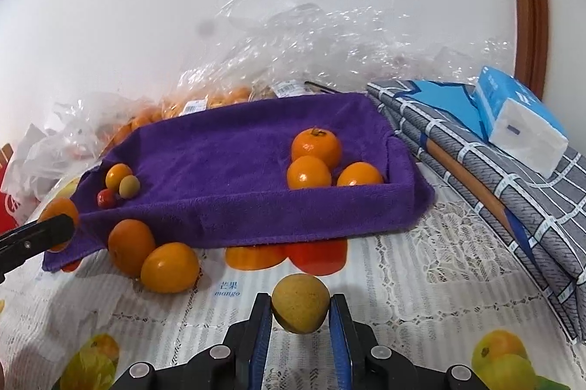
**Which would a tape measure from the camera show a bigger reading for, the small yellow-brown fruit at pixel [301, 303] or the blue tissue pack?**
The blue tissue pack

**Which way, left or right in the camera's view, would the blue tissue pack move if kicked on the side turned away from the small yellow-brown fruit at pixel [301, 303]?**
Left

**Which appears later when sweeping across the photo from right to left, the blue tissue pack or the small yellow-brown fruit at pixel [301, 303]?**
The small yellow-brown fruit

